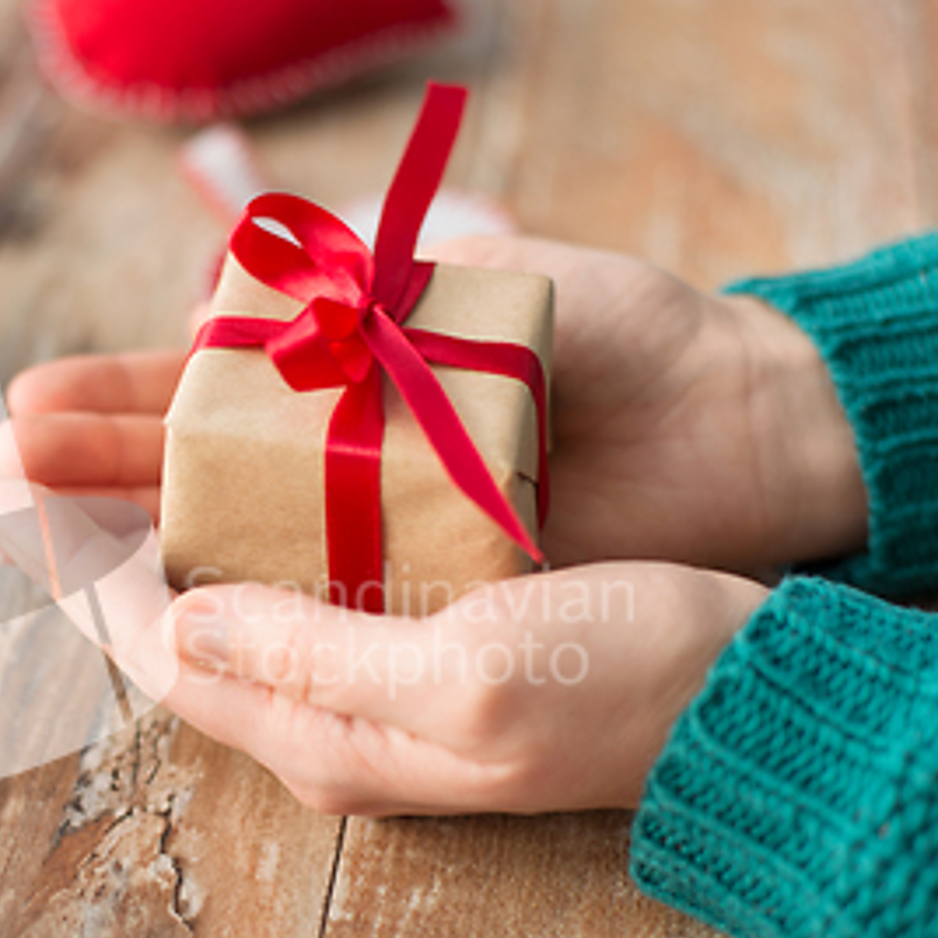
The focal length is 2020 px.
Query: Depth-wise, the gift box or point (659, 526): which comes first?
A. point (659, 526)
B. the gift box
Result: B
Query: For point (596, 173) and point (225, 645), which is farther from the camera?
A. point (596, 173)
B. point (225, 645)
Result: A
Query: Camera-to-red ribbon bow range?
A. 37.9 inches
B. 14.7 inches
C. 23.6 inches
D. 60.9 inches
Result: B
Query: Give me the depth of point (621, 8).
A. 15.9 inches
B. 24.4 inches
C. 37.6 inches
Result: B
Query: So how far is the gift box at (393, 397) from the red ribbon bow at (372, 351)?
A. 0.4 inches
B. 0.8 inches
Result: A
